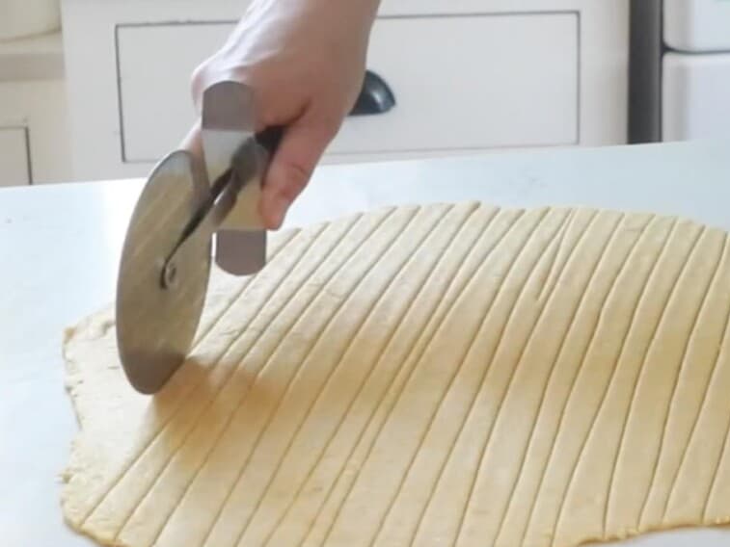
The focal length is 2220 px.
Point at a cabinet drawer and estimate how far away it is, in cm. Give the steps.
Location: (417, 71)
Edge pixels: (121, 87), (575, 79)
Size in pixels = sqrt((575 - 121)^2 + (87 - 79)^2) = 454 px
Actual size ≈ 35.0 cm
Depth = focal length * actual size / size in pixels = 2220 * 35.0 / 454 = 171.1 cm
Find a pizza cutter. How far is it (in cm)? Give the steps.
Location: (191, 233)
Edge pixels: (131, 384), (250, 91)
Size in pixels = sqrt((250 - 131)^2 + (384 - 91)^2) = 316 px
Actual size ≈ 13.7 cm
Depth = focal length * actual size / size in pixels = 2220 * 13.7 / 316 = 96.2 cm
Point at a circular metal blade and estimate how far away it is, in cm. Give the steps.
Location: (145, 285)
Edge pixels: (148, 392), (174, 153)
Size in pixels = sqrt((174 - 148)^2 + (392 - 153)^2) = 240 px
Actual size ≈ 10.3 cm
Depth = focal length * actual size / size in pixels = 2220 * 10.3 / 240 = 95.3 cm
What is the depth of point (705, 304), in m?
1.024
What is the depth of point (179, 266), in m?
0.957
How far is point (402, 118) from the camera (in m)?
1.717
